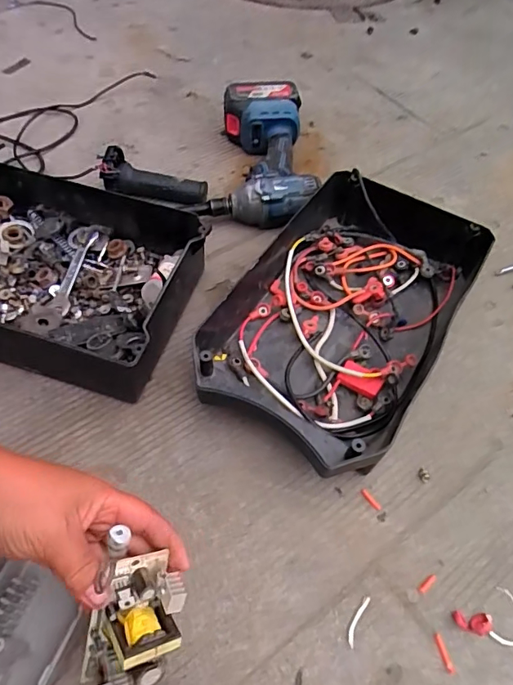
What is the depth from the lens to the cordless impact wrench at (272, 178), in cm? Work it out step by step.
Opposite edges: (269, 80), (275, 227)
Real size parallel to the image plane ≈ 21.3 cm
Size in pixels = √((275 - 269)² + (227 - 80)²) = 147 px
Focal length ≈ 480 px
Distance = focal length × real size / size in pixels = 480 × 21.3 / 147 = 69.6 cm
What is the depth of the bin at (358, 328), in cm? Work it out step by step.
Opposite edges: (457, 215), (317, 473)
Real size parallel to the image plane ≈ 33.3 cm
Size in pixels = √((457 - 317)² + (473 - 215)²) = 294 px
Distance = focal length × real size / size in pixels = 480 × 33.3 / 294 = 54.4 cm
